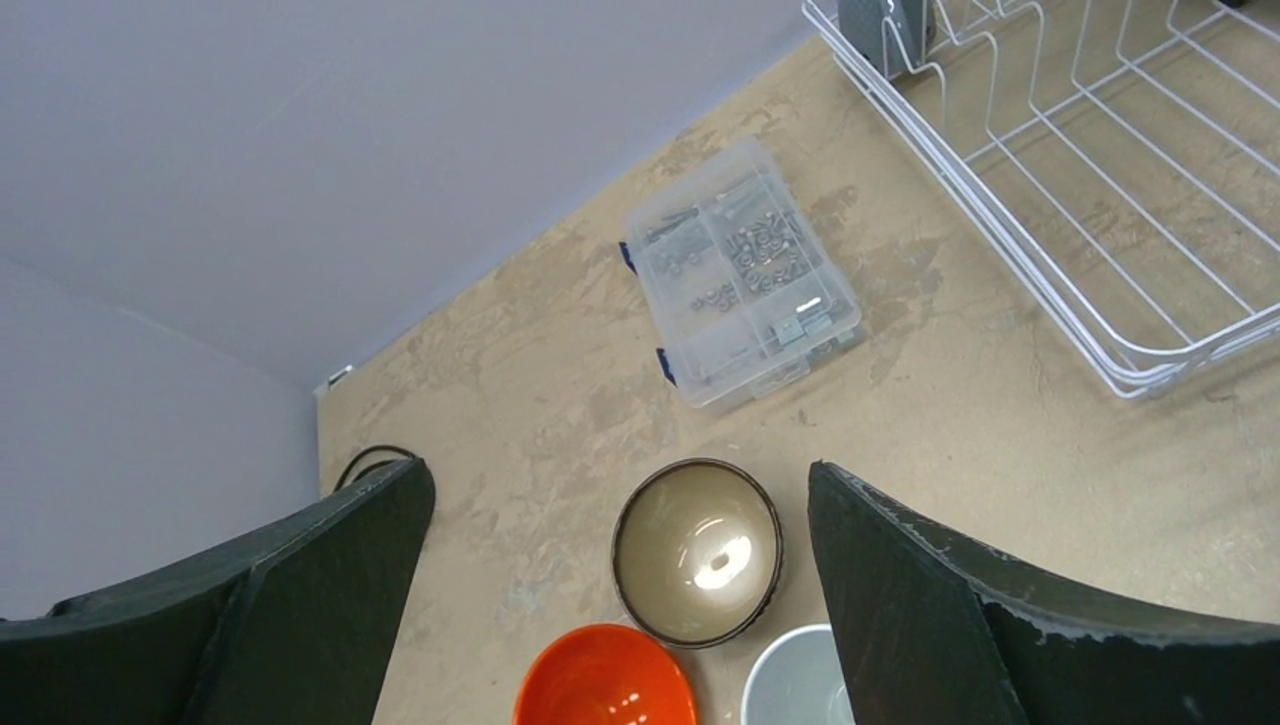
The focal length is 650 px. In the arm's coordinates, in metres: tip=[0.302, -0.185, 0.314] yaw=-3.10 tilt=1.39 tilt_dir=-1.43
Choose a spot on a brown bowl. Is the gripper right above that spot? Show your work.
Brown bowl: pixel (699, 532)
Going straight down, the gripper lands at: (883, 637)
Offset right in the image: about -0.107 m
Offset up in the image: about 0.073 m
Image right, in the arm's axes = (cos(yaw), sin(yaw)) = (cos(-3.10), sin(-3.10)) = (-0.999, -0.042)
Image up, in the arm's axes = (-sin(yaw), cos(yaw)) = (0.042, -0.999)
Move = offset right * image right + offset up * image up = -0.107 * (-0.999, -0.042) + 0.073 * (0.042, -0.999) = (0.110, -0.068) m
New position = tip + move = (0.302, -0.185) + (0.110, -0.068) = (0.412, -0.253) m
Distance to move = sqrt(0.110^2 + (-0.068)^2) = 0.129 m
Lined up (within 0.02 m)? 0.129 >= 0.02, so no
